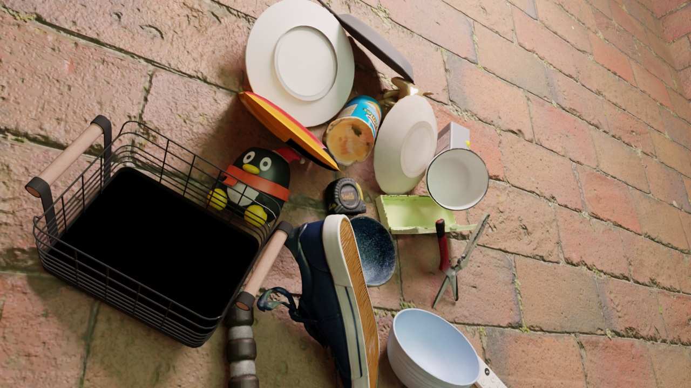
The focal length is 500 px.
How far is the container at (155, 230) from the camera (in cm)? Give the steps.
Opposite edges: (26, 183), (236, 297)
Real size: about 26.9 cm
Apparent size = sqrt((236 - 26)^2 + (297 - 183)^2) = 239 px
Depth = focal length * real size / apparent size = 500 * 26.9 / 239 = 56.3 cm
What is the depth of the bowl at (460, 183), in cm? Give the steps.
Opposite edges: (425, 179), (488, 179)
Real size: about 11.8 cm
Apparent size = 488 - 425 = 63 px
Depth = focal length * real size / apparent size = 500 * 11.8 / 63 = 93.7 cm
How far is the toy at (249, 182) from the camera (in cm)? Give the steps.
Opposite edges: (286, 147), (251, 224)
Real size: about 12.0 cm
Apparent size = sqrt((286 - 251)^2 + (224 - 147)^2) = 85 px
Depth = focal length * real size / apparent size = 500 * 12.0 / 85 = 70.6 cm
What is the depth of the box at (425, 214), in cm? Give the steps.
Opposite edges: (382, 224), (476, 224)
Real size: about 17.3 cm
Apparent size = 476 - 382 = 94 px
Depth = focal length * real size / apparent size = 500 * 17.3 / 94 = 92.0 cm
